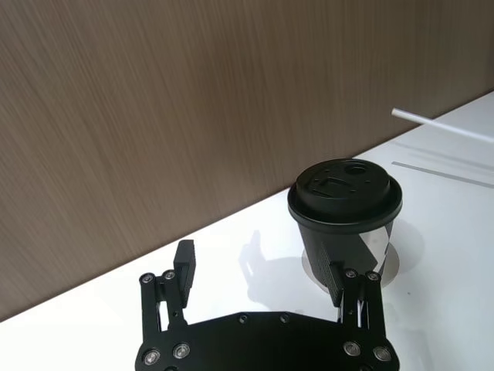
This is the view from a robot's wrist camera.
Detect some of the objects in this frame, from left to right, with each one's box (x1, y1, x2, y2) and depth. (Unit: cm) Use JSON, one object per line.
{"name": "black coffee cup", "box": [288, 159, 402, 305], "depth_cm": 20.7}
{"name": "white stick", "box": [391, 108, 494, 144], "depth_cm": 48.8}

